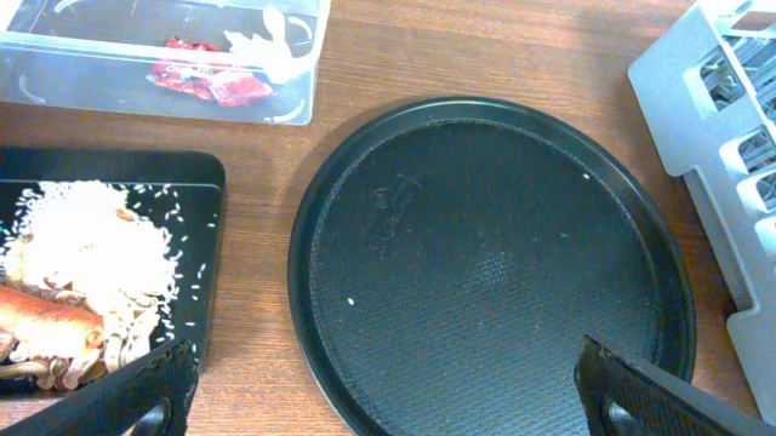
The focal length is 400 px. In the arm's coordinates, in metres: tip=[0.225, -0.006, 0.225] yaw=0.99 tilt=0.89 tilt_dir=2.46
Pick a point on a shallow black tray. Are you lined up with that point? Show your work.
Shallow black tray: pixel (483, 246)
Where the gripper would land if lowered straight down: (349, 384)
Gap right in the image ≈ 0.117 m
Gap up in the image ≈ 0.120 m
Image right, in the arm's axes = (cos(yaw), sin(yaw)) = (cos(0.99), sin(0.99)) = (0.549, 0.836)
Image up, in the arm's axes = (-sin(yaw), cos(yaw)) = (-0.836, 0.549)
Move = gap right · image right + gap up · image up = 0.117 · (0.549, 0.836) + 0.120 · (-0.836, 0.549) = (-0.036, 0.164) m
New position = tip + move = (0.225, -0.006) + (-0.036, 0.164) = (0.189, 0.158) m
Length of the move = √((-0.036)² + 0.164²) = 0.168 m
Lined up (within 0.02 m)? 0.168 ≥ 0.02, so no
